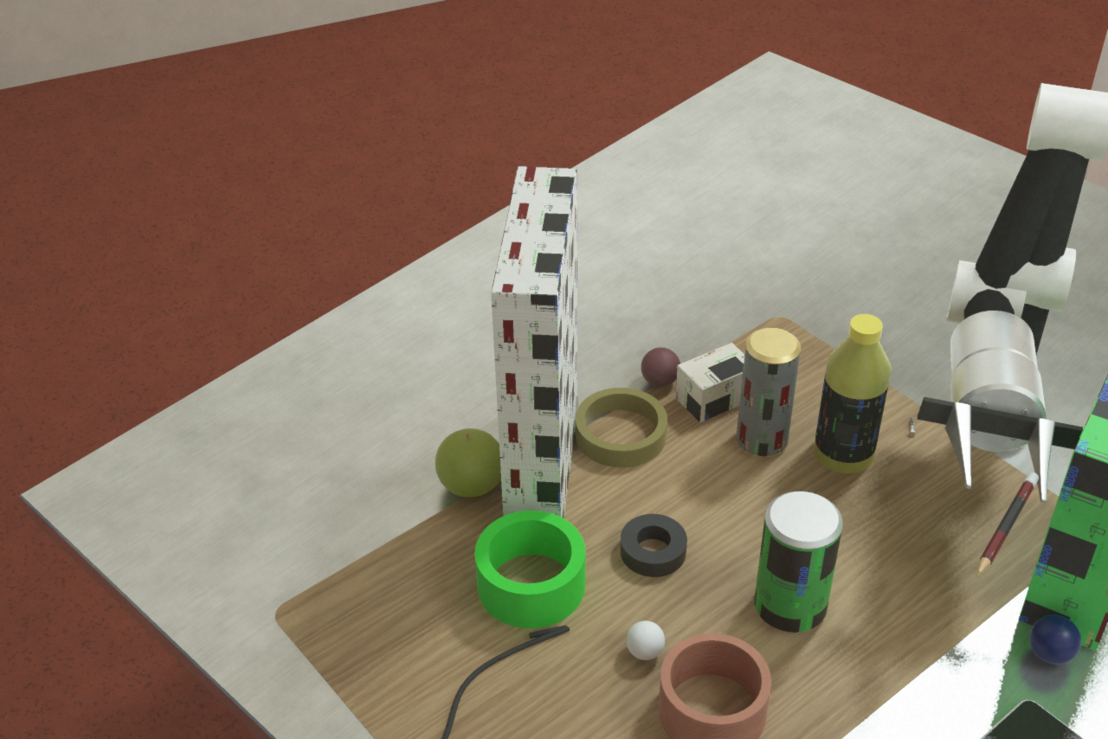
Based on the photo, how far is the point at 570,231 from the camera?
1.23 m

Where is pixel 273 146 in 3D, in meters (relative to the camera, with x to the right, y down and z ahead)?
(-0.620, -0.492, 3.042)

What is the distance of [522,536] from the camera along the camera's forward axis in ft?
4.25

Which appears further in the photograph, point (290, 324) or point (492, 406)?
point (290, 324)

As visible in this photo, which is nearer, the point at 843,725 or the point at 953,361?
the point at 843,725

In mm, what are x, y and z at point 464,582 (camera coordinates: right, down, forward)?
(-84, 199, 1287)

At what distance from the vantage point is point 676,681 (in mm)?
1189

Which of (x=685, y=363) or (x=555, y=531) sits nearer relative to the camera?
(x=555, y=531)

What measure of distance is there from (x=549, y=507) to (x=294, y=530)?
253mm

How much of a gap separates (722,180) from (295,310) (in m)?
1.09

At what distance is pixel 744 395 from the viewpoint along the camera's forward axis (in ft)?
4.49

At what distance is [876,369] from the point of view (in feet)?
4.29

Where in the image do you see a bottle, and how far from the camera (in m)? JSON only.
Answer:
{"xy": [853, 399], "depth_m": 1.322}

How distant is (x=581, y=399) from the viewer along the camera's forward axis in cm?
147.7

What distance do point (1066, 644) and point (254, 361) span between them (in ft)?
2.90

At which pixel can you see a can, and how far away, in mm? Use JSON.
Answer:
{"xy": [797, 561], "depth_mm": 1170}

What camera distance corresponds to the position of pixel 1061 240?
127.1 cm

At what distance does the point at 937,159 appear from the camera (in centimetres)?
181.9

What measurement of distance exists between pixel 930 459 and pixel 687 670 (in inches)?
14.92
